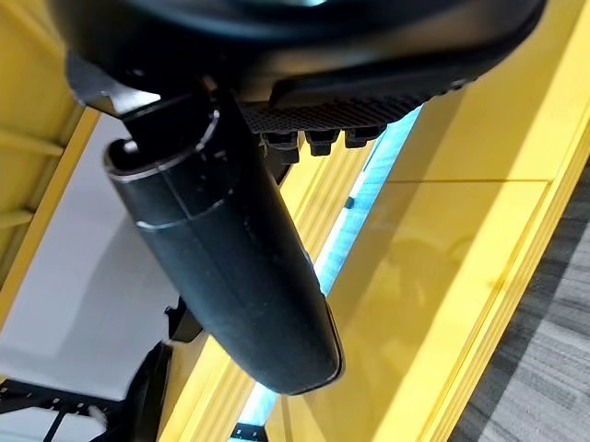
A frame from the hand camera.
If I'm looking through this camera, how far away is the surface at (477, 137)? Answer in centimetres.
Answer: In camera coordinates, the surface at (477, 137) has a depth of 61.8 cm.
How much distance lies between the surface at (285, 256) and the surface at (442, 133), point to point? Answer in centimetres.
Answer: From the surface at (285, 256) to the surface at (442, 133) it is 80.6 cm.
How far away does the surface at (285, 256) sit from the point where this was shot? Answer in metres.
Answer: The range from the camera to the surface at (285, 256) is 0.069 m.
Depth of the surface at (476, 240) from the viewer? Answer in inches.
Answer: Looking through the camera, the surface at (476, 240) is about 19.7 in away.
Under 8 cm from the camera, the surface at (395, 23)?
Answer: Yes
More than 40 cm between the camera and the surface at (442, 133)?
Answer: Yes
